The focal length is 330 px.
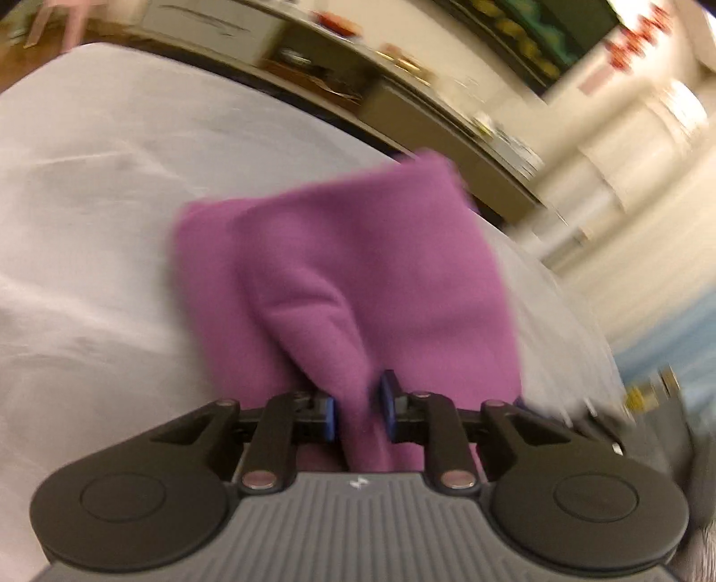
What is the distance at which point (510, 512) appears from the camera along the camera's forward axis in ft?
0.161

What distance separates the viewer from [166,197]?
0.181 meters

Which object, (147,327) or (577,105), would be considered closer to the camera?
(147,327)

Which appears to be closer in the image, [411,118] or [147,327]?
[147,327]

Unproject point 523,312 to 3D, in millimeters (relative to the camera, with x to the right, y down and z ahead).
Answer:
(220, 9, 418)

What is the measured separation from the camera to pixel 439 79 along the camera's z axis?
1445mm

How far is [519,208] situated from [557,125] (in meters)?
0.653

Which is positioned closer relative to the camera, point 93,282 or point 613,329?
point 93,282

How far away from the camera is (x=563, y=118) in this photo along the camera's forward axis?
1556mm

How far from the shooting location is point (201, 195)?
0.653 ft

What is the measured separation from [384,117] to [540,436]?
1.531 m

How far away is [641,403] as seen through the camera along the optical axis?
0.598m

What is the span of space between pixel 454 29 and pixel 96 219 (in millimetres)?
1817

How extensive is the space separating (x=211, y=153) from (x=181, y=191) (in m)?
0.059

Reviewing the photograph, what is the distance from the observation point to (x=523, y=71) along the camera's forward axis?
1299mm

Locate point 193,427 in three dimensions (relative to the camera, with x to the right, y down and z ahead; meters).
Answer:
(-0.046, 0.033, 0.079)

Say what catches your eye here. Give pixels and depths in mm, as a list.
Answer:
- purple garment (358, 277): 152 mm

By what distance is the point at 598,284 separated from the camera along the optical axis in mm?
1683
